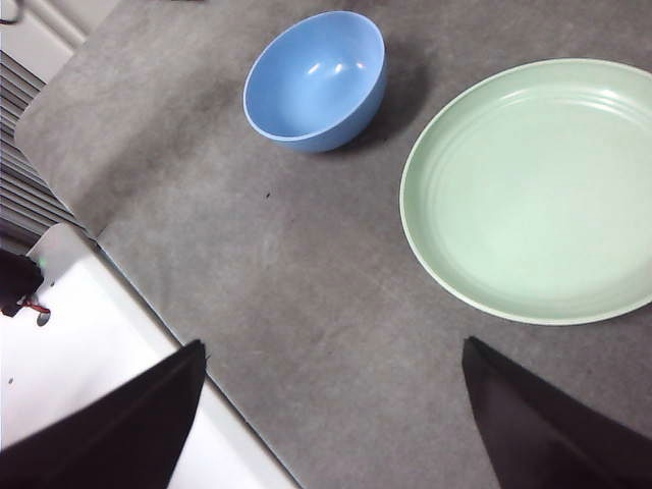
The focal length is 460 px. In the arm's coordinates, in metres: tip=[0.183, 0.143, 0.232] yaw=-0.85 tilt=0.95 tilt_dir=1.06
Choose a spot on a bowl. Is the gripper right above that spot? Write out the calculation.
Bowl: pixel (315, 77)
Where the gripper would land: (472, 437)
Error right in the picture ≈ -0.102 m
Error up in the picture ≈ 0.331 m
Picture right, in the arm's axes = (cos(yaw), sin(yaw)) = (cos(-0.85), sin(-0.85)) = (0.660, -0.751)
Picture up, in the arm's axes = (-sin(yaw), cos(yaw)) = (0.751, 0.660)
Move = error right × picture right + error up × picture up = -0.102 × (0.660, -0.751) + 0.331 × (0.751, 0.660) = (0.181, 0.295) m
Target = tip + move = (0.183, 0.143) + (0.181, 0.295) = (0.364, 0.438) m
Length of the move = √(0.181² + 0.295²) = 0.346 m
Lined up (within 0.02 m)? 0.346 ≥ 0.02, so no
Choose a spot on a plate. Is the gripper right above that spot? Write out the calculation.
Plate: pixel (539, 189)
Where the gripper would land: (472, 437)
Error right in the picture ≈ 0.072 m
Error up in the picture ≈ 0.162 m
Picture right, in the arm's axes = (cos(yaw), sin(yaw)) = (cos(-0.85), sin(-0.85)) = (0.660, -0.751)
Picture up, in the arm's axes = (-sin(yaw), cos(yaw)) = (0.751, 0.660)
Move = error right × picture right + error up × picture up = 0.072 × (0.660, -0.751) + 0.162 × (0.751, 0.660) = (0.169, 0.053) m
Target = tip + move = (0.183, 0.143) + (0.169, 0.053) = (0.352, 0.196) m
Length of the move = √(0.169² + 0.053²) = 0.177 m
Lined up (within 0.02 m)? 0.177 ≥ 0.02, so no
